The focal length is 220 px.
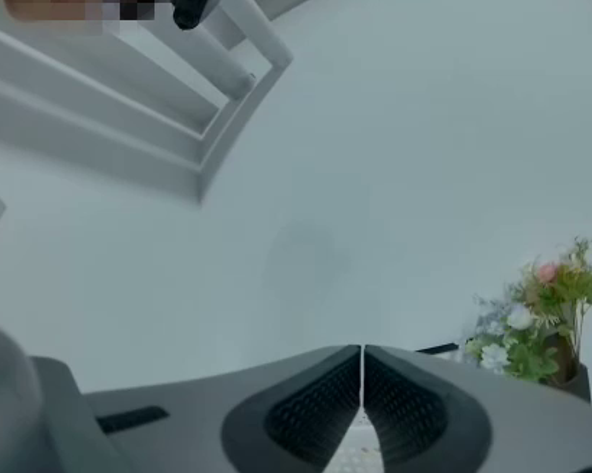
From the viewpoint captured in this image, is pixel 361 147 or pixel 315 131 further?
pixel 315 131

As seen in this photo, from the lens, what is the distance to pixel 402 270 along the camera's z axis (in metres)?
0.418

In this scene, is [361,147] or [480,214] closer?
[480,214]

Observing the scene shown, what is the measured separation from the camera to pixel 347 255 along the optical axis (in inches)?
19.35

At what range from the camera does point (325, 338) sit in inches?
19.52

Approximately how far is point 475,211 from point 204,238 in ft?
2.691

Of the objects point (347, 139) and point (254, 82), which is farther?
point (254, 82)

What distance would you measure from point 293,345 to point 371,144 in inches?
21.57

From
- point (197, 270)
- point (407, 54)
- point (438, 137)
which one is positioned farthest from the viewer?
point (197, 270)

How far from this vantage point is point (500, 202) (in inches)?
12.41

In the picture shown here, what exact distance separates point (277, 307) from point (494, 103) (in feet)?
2.513

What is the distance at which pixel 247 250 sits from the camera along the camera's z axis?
663mm

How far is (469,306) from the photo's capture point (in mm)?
330

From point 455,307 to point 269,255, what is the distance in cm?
48.0

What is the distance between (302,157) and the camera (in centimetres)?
60.0

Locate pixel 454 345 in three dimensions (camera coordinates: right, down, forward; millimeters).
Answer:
(300, 224, 328)

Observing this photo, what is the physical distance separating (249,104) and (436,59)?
2.152 feet

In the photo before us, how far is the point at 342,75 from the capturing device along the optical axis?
1.879 ft

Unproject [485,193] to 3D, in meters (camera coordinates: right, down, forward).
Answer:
(0.384, -0.094, 0.334)

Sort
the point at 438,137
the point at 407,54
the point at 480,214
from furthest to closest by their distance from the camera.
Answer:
the point at 407,54
the point at 438,137
the point at 480,214

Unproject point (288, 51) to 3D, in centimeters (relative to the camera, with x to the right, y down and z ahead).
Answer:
(-7.1, -66.9, 67.8)

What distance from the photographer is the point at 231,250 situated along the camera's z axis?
702mm

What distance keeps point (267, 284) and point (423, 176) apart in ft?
1.588
